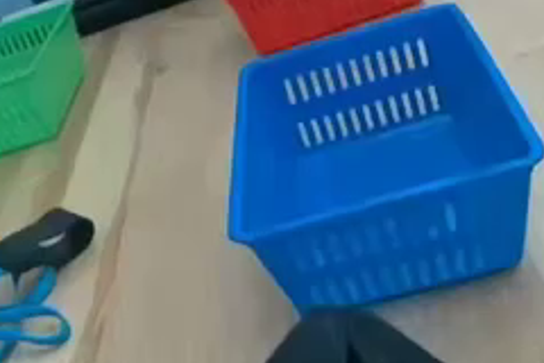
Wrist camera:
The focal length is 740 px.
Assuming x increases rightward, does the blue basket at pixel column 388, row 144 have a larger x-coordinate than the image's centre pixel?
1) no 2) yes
2)
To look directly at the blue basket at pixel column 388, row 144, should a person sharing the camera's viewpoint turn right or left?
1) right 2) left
1)
